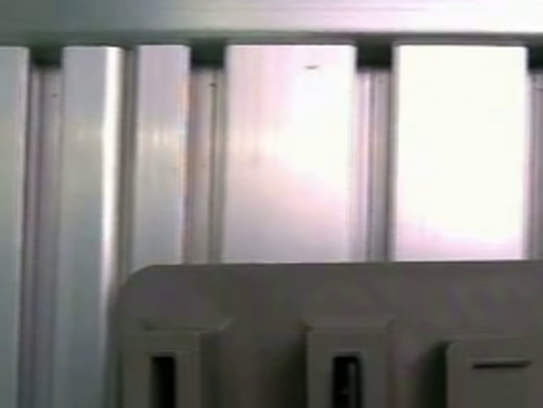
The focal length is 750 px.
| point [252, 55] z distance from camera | 18.1 centimetres |
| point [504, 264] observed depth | 16.4 centimetres |
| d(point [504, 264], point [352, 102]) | 5.1 centimetres |
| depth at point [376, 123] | 18.0 centimetres |
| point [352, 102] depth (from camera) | 17.8 centimetres |
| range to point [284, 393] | 16.4 centimetres |
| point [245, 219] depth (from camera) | 17.6 centimetres |
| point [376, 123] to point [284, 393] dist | 6.7 centimetres |
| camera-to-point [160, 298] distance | 17.0 centimetres |
